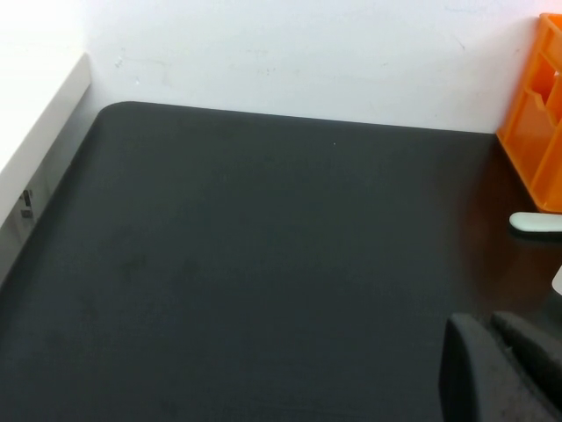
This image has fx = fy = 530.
Please determine whether point 378,352 is closer to the camera than the holder at 540,115.
Yes.
Can you see whether point 29,156 or point 250,86 is farther from the camera?
It's point 250,86.
depth from camera for point 560,117
A rough figure will do.
About 18 in.
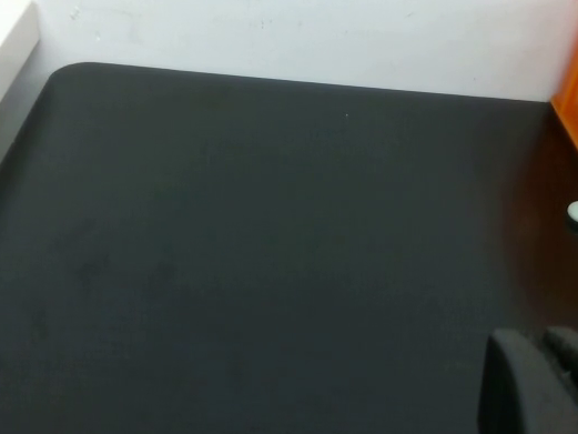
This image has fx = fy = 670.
Please determine whether point 43,137 is closer to the camera than the bare desk at 235,268.
No.
Can you see whether point 130,0 or point 434,268 is farther from the camera?
It's point 130,0.
depth from camera for point 2,264
A rough figure will do.
About 15 in.
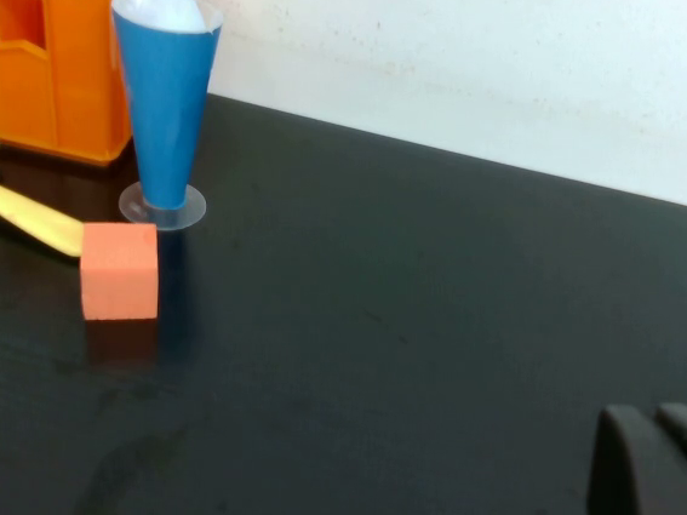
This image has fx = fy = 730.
Please determine whether point 192,452 is closer to the camera than point 589,241.
Yes.
Can you see whether the holder at 56,76 or point 198,165 is farther from the camera?
It's point 198,165.
depth from camera for point 509,75
A rough figure will do.
About 22 in.
